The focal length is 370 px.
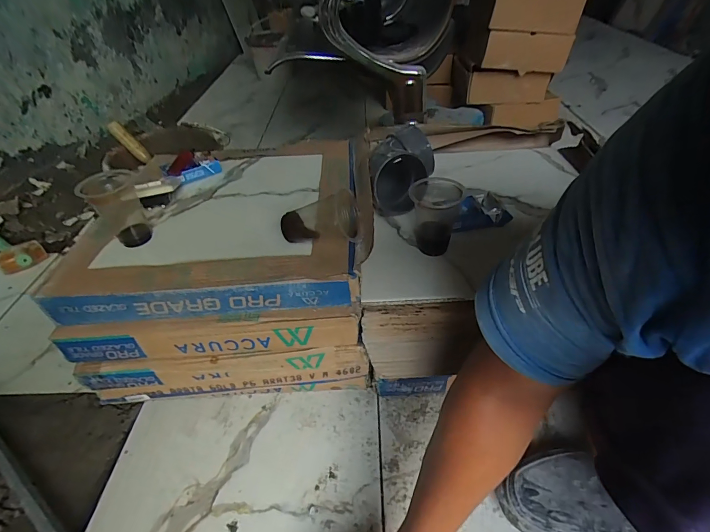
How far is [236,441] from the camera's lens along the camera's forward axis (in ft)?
1.91

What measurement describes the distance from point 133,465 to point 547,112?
61.83 inches

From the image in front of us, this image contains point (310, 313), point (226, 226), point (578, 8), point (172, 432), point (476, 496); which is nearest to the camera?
point (476, 496)

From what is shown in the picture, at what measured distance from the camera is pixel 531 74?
119.9 centimetres

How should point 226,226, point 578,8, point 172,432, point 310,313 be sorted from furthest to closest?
point 578,8 → point 172,432 → point 226,226 → point 310,313

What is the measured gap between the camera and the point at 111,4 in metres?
1.78

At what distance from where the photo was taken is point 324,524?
494 millimetres

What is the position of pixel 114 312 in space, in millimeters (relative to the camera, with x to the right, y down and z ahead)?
(-311, 60, 486)

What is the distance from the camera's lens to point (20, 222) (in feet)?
3.94

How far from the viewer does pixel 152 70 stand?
2.01 m

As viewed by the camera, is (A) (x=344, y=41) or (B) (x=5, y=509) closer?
(B) (x=5, y=509)

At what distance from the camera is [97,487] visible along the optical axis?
586 mm

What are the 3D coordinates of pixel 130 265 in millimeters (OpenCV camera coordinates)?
(-315, 0, 526)

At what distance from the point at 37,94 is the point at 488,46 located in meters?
1.62

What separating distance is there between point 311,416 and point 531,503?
1.069ft

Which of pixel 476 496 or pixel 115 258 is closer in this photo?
pixel 476 496

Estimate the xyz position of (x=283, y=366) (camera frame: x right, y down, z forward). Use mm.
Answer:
(-100, 141, 526)

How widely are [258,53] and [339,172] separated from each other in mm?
1736

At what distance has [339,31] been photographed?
73.9cm

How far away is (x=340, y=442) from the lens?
0.57 metres

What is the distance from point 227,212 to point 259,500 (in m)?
0.42

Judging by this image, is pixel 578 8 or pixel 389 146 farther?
pixel 578 8

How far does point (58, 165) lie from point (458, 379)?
177.3cm
